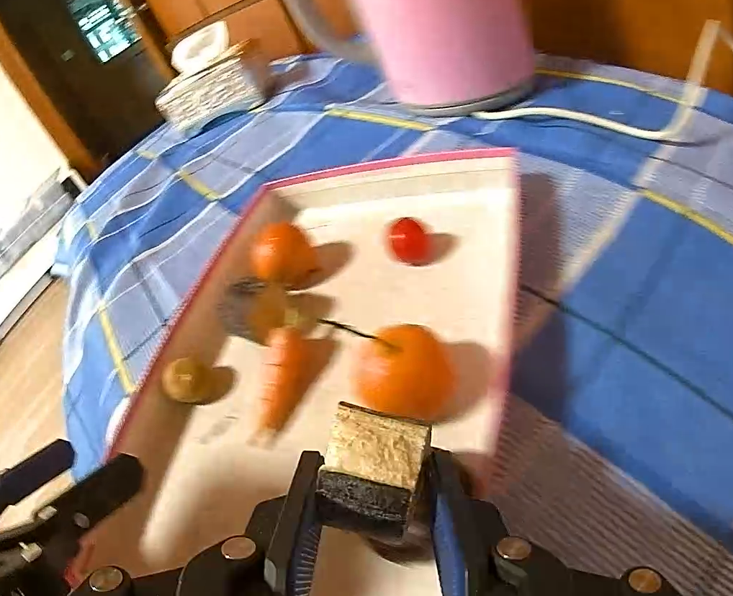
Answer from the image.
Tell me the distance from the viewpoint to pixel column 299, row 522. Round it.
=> 8 cm
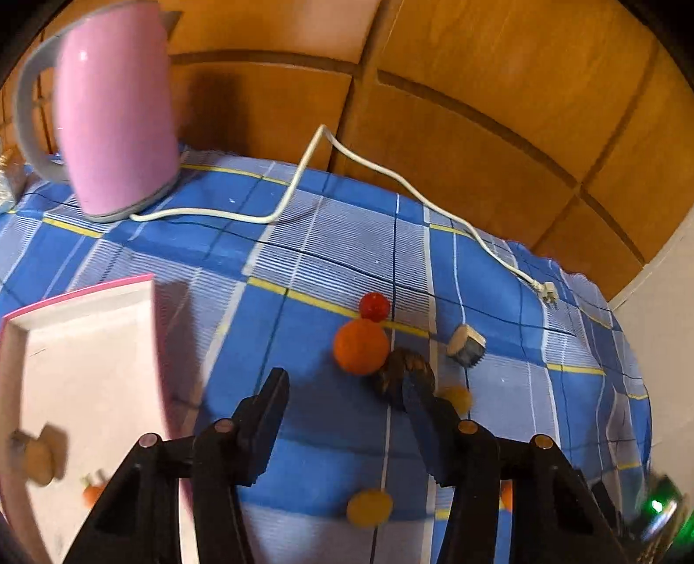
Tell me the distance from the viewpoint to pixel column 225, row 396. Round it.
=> 15 cm
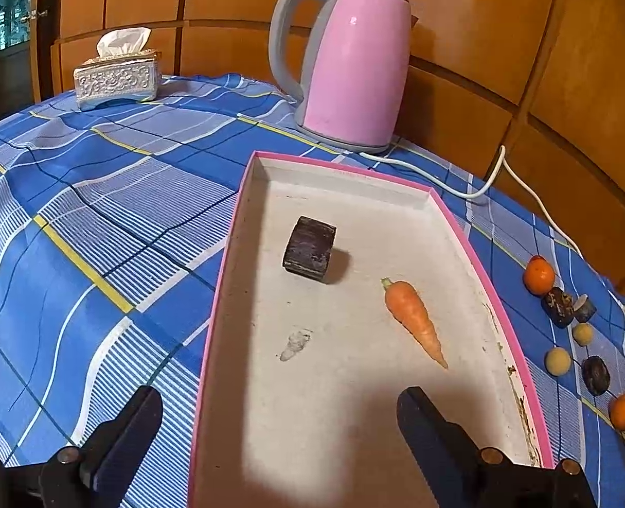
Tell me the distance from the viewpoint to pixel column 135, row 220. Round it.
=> 22 cm
